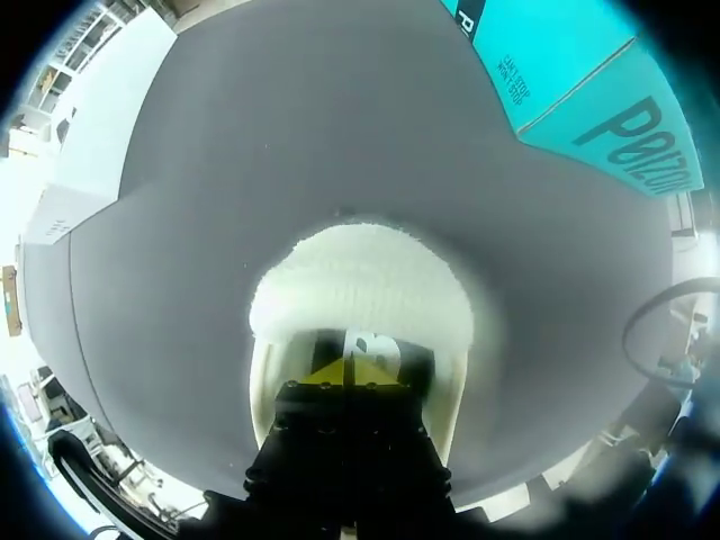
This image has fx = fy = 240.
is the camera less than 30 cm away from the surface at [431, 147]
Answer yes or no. yes
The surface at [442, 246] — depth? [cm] 14.5
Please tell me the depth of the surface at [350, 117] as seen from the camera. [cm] 14.2
